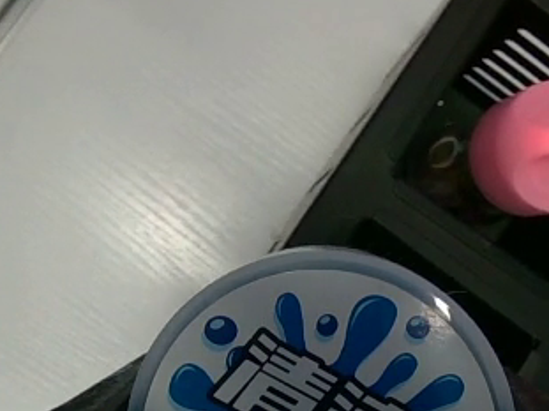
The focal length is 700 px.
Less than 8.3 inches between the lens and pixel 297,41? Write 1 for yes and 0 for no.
0
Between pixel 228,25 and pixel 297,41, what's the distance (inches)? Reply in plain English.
Taking depth into account, pixel 228,25 and pixel 297,41 are 1.4 inches apart.
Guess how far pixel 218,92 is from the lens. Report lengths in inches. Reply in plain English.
The camera's distance to pixel 218,92 comes out to 14.1 inches.
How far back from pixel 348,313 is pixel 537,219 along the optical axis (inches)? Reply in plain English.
The distance from the camera to pixel 537,219 exceeds that to pixel 348,313 by 4.9 inches.
